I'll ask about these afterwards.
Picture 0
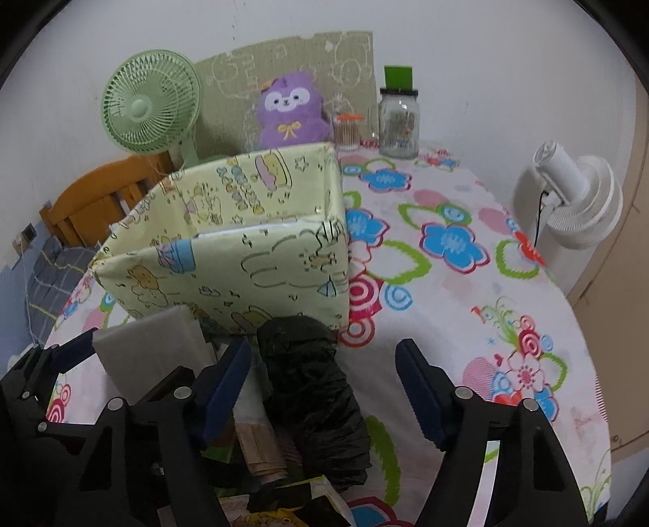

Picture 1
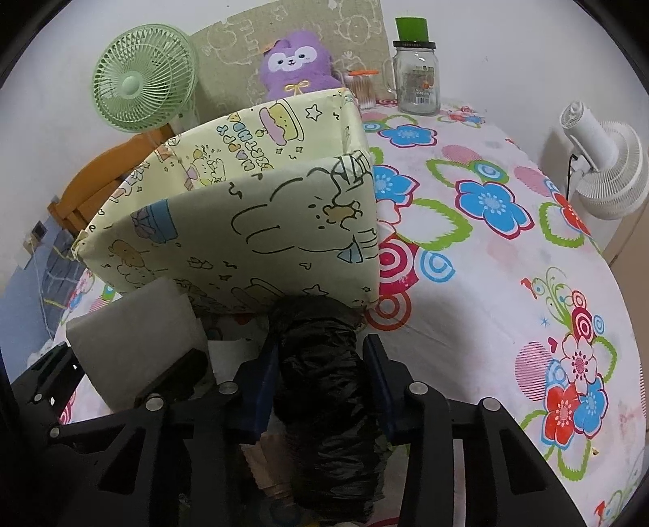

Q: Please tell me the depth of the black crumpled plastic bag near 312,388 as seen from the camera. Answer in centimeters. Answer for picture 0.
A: 13.3 cm
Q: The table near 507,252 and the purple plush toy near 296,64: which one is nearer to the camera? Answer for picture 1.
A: the table
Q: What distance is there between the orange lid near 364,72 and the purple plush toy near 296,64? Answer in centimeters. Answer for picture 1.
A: 11.9 cm
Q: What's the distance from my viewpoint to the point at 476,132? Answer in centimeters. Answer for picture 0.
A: 46.1 cm
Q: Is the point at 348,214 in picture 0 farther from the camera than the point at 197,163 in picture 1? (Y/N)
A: Y
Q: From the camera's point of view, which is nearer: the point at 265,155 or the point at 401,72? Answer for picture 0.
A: the point at 265,155
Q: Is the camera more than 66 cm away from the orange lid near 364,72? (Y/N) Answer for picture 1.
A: N
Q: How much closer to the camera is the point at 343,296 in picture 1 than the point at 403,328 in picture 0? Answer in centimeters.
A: 4.9 cm
